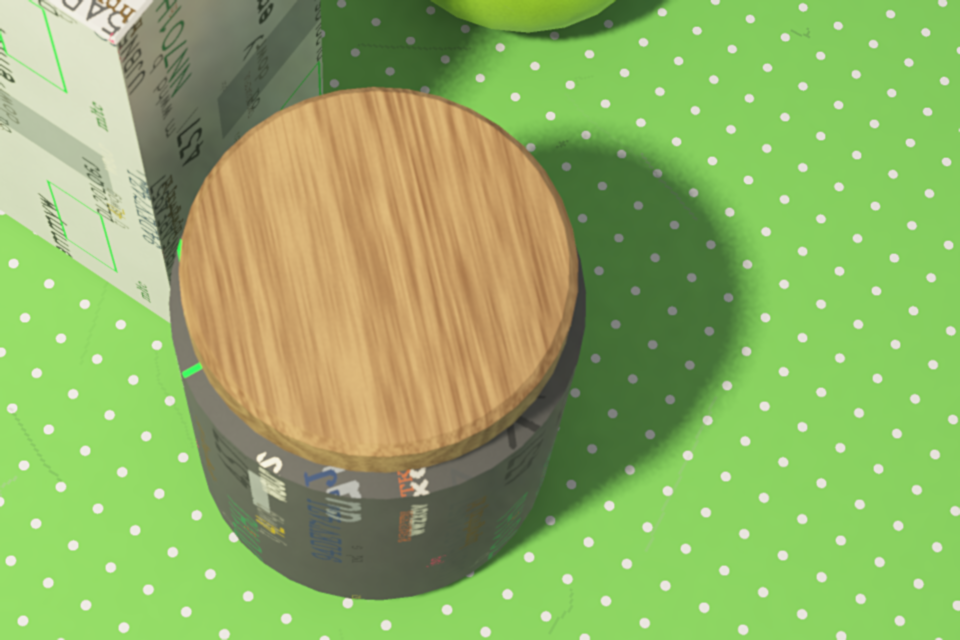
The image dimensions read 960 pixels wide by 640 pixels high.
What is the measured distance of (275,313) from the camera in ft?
1.400

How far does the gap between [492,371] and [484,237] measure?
29 millimetres

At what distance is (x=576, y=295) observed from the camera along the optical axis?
0.434 metres

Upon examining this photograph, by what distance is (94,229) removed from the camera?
51.7cm

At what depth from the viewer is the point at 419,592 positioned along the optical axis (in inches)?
20.37

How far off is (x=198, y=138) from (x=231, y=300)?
62mm

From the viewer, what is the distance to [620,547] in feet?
1.748

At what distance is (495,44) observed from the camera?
0.581m

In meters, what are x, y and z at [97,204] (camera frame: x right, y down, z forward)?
(-0.089, -0.027, 0.498)

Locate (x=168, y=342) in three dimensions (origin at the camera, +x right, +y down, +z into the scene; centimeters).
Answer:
(-8.0, 0.6, 54.5)

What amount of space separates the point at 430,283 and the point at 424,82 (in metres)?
0.156

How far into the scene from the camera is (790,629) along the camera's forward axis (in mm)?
528

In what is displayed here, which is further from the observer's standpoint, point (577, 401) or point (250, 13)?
point (577, 401)

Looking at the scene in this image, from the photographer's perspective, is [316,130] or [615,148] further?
[615,148]

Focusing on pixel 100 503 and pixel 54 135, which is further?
pixel 100 503

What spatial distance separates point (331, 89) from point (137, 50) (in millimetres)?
162

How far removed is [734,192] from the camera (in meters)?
0.569

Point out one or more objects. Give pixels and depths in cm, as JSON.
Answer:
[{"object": "jar", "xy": [376, 338], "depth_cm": 42.6}]
